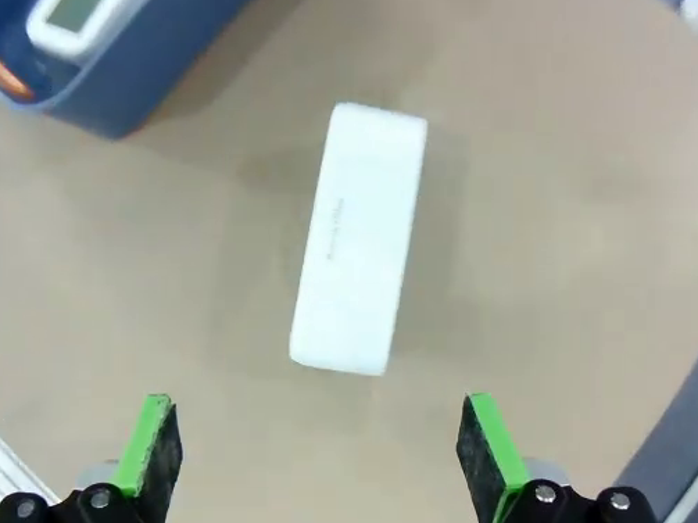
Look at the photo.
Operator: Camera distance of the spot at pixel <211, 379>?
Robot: 308mm
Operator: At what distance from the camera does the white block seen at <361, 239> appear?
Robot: 237mm
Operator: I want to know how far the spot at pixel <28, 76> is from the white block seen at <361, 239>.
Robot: 306mm
